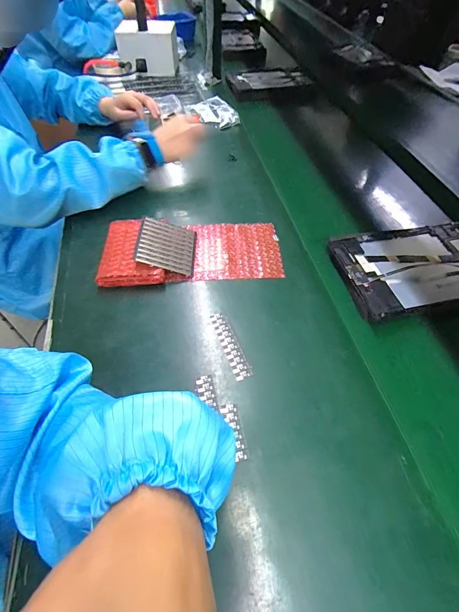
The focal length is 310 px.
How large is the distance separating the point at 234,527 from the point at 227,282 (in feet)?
0.957

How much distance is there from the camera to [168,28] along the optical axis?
884 millimetres

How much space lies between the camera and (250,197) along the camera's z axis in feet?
2.064

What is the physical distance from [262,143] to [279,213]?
1.485 feet

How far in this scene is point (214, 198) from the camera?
2.059ft

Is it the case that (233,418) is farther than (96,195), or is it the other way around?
(96,195)

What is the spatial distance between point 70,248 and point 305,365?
1.310 ft

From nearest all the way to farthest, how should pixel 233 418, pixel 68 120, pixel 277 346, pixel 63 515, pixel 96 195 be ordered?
1. pixel 63 515
2. pixel 233 418
3. pixel 277 346
4. pixel 96 195
5. pixel 68 120

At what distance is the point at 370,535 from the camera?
11.09 inches

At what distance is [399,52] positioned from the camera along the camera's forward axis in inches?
39.57

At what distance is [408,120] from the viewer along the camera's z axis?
3.349 feet

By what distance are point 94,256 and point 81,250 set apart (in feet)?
0.080

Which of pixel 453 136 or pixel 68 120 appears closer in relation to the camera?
pixel 68 120

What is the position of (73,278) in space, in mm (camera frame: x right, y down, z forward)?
(-231, -40, 461)

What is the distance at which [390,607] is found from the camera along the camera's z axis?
0.832ft

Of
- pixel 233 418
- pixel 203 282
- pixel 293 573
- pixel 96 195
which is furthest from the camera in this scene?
pixel 96 195

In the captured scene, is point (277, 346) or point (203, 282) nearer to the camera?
point (277, 346)

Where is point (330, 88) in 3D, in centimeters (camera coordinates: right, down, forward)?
(36.0, -77.4, 110.6)

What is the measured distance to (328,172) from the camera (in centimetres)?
115.0

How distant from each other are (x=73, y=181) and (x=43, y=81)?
0.388 metres

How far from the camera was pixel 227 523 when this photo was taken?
0.288m

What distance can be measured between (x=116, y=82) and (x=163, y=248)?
0.729m

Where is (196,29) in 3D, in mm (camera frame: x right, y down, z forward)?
(-118, -994, 1118)
